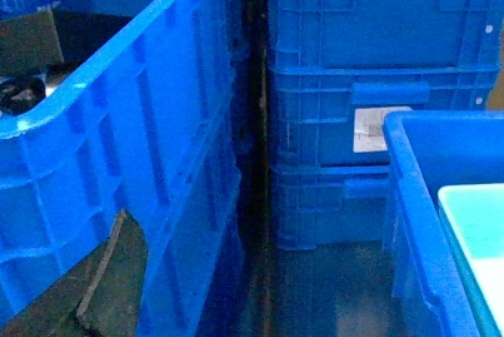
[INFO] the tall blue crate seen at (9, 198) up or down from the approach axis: down
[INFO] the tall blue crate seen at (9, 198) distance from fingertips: 21.0 centimetres
